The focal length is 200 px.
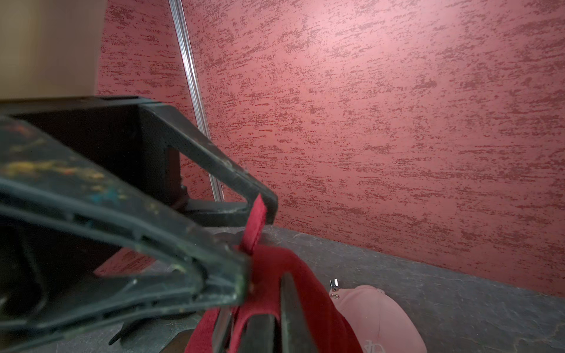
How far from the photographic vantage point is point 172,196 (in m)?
0.11

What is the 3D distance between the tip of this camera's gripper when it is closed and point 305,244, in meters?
0.66

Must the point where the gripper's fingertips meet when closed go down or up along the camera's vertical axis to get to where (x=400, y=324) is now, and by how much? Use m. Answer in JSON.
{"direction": "down", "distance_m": 0.213}

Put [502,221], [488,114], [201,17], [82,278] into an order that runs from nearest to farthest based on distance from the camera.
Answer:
[82,278], [488,114], [502,221], [201,17]

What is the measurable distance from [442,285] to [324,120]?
0.51m

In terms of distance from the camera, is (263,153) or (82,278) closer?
(82,278)

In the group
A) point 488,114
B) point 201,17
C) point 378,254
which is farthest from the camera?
point 201,17

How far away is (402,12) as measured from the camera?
43.3cm

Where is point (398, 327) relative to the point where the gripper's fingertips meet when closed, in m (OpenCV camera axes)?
(0.221, 0.218, 0.273)

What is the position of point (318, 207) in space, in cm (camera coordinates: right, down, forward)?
(14.3, 11.9, 72.2)

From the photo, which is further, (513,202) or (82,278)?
(513,202)

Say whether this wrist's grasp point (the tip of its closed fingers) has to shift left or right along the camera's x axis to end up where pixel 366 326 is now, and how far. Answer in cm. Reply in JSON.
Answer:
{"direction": "right", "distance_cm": 17.2}

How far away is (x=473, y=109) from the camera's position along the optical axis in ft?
1.38

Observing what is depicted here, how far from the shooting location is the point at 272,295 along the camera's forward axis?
0.07m

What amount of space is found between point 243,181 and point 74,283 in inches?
2.71

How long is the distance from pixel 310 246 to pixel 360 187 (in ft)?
0.87

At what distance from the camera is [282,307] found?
74mm

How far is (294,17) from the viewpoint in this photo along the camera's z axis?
56.0 centimetres

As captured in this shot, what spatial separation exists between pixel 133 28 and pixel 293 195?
0.79 m

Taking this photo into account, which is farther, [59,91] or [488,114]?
[488,114]

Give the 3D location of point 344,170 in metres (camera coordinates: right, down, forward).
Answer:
(0.206, -0.007, 0.621)

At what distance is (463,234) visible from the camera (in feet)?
1.64

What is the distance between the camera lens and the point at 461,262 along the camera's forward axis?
521mm

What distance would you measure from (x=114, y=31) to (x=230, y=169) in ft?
2.87

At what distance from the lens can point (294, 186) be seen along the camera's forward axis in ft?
2.48

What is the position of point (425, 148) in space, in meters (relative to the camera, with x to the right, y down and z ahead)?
(0.360, -0.057, 0.486)

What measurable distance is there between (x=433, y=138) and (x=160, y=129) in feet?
1.87
